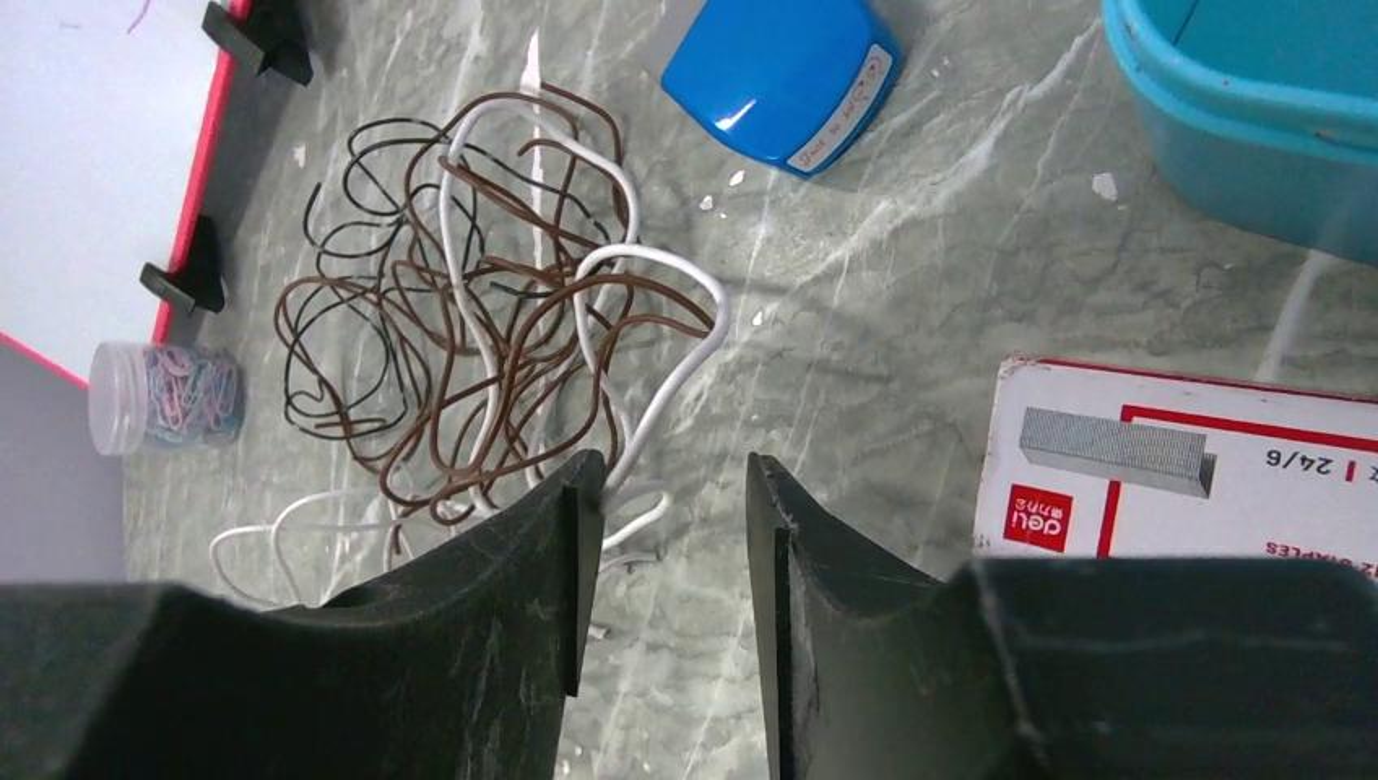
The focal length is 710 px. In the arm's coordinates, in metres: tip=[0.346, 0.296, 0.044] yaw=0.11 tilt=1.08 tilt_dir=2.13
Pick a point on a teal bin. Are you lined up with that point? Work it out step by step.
Teal bin: at (1274, 134)
Where the gripper would land if lowered straight down: (764, 467)
Gap right in the picture: about 0.100 m
Gap up in the picture: about 0.042 m
Picture right, in the arm's axes = (cos(yaw), sin(yaw)) = (cos(0.11), sin(0.11)) = (0.994, 0.110)
Picture up, in the arm's axes = (-sin(yaw), cos(yaw)) = (-0.110, 0.994)
Move = gap right * picture right + gap up * picture up = 0.100 * (0.994, 0.110) + 0.042 * (-0.110, 0.994) = (0.095, 0.053) m
Goal = tip + move = (0.346, 0.296) + (0.095, 0.053) = (0.441, 0.349) m
Distance to move = sqrt(0.095^2 + 0.053^2) = 0.109 m
Lined up (within 0.02 m)? 0.109 >= 0.02, so no
